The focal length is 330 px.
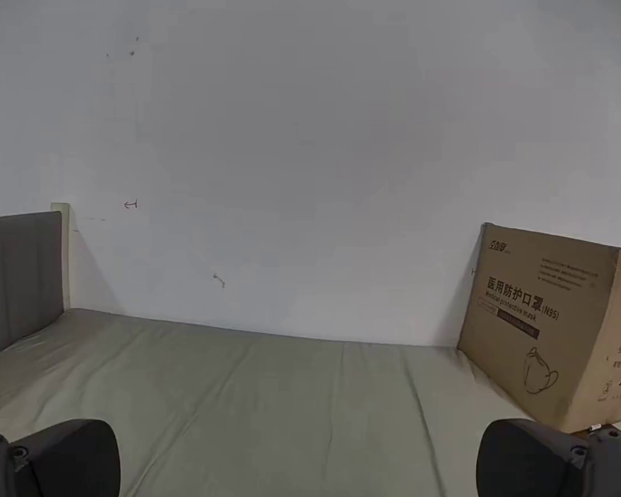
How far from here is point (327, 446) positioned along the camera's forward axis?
1.776 feet

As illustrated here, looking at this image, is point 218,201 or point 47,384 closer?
point 47,384

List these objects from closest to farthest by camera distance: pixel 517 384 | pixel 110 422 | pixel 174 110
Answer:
pixel 110 422
pixel 517 384
pixel 174 110

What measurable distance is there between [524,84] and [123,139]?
1.52 metres

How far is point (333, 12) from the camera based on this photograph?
0.95 m

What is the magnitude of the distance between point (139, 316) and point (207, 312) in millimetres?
256

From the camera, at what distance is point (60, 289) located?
915mm

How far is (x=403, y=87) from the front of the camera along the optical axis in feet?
3.32

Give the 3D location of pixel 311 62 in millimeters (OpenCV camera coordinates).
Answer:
(9, -620, 973)

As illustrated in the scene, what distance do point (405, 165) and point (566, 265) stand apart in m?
0.60

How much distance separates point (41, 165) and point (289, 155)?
3.052 feet

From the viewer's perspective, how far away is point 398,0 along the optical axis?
959 millimetres

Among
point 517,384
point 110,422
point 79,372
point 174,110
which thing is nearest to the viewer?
point 110,422

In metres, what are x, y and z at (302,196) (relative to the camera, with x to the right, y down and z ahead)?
(-0.026, -0.167, 1.034)

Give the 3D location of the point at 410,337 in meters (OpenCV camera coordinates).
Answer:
(0.375, 0.325, 1.143)

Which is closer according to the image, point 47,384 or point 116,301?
point 47,384

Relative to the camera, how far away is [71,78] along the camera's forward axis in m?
0.88

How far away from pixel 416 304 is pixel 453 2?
119.9cm

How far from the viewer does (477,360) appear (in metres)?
1.02

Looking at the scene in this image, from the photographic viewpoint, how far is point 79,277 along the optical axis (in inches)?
38.83

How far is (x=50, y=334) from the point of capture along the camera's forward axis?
74.3 centimetres

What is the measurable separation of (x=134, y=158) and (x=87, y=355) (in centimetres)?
64.0
